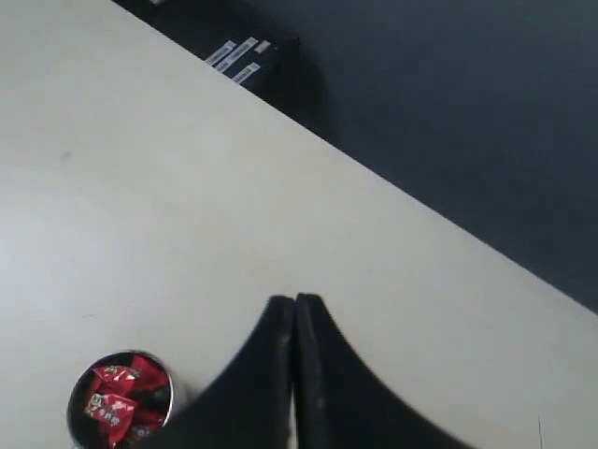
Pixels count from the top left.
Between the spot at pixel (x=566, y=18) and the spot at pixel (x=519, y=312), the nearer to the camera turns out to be the spot at pixel (x=519, y=312).
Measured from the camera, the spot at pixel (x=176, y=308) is 41.1 centimetres away.
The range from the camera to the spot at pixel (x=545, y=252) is 79.2 centimetres.
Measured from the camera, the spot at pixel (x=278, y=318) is 10.0 centimetres away.
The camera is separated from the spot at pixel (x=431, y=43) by 65.8 centimetres.
